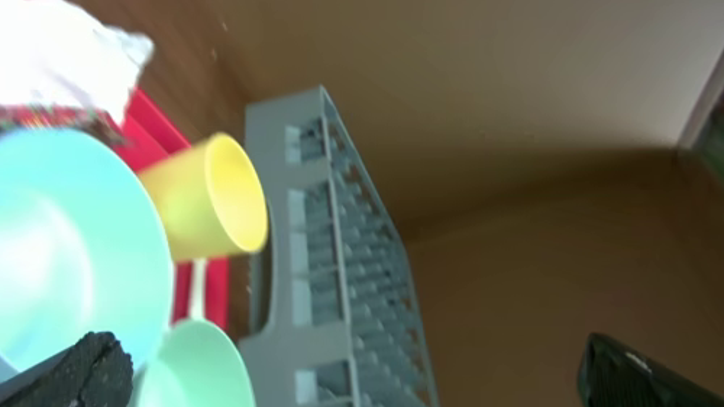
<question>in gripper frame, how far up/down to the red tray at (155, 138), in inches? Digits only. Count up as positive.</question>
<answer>-2.2</answer>
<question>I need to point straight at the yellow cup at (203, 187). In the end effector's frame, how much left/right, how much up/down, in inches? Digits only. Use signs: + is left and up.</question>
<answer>(3.3, -1.7)</answer>
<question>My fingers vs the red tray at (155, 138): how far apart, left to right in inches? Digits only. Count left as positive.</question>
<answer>6.2</answer>
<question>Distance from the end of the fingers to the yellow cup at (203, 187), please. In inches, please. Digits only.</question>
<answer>7.5</answer>
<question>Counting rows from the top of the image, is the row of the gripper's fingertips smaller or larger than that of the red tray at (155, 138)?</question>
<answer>larger</answer>
